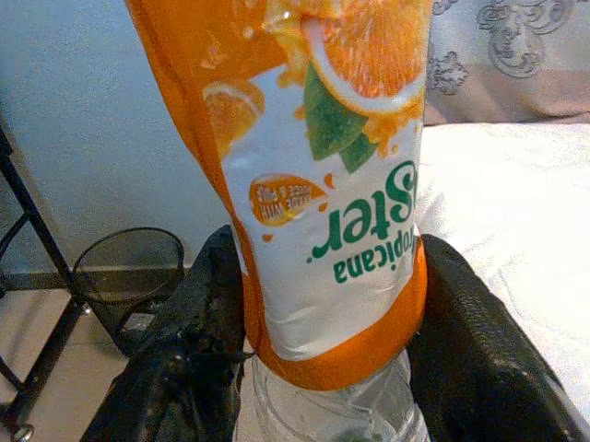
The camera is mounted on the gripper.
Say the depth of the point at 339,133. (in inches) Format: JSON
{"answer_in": 2.3}
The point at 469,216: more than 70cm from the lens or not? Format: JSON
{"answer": false}
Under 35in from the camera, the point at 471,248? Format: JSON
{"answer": true}
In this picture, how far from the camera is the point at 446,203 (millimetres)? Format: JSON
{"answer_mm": 492}
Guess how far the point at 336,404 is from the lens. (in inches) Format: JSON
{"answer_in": 3.1}
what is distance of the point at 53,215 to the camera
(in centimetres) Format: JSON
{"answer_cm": 94.0}
